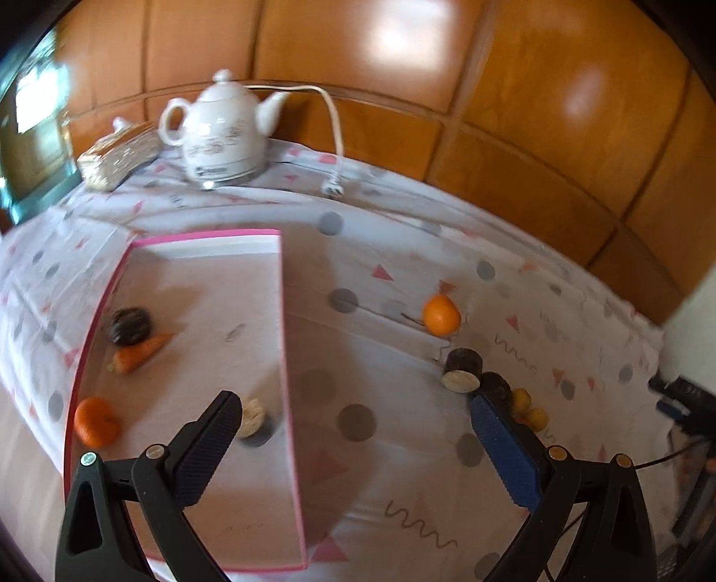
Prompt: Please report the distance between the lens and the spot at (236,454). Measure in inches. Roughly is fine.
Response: 6 in.

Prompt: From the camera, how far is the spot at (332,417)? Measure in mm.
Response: 199 mm.

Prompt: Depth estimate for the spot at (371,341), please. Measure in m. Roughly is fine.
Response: 0.25 m.

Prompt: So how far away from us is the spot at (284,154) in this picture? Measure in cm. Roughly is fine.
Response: 43 cm.

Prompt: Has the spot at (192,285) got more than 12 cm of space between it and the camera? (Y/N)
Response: Y.

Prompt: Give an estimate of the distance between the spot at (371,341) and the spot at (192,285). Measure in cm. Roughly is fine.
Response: 19 cm.

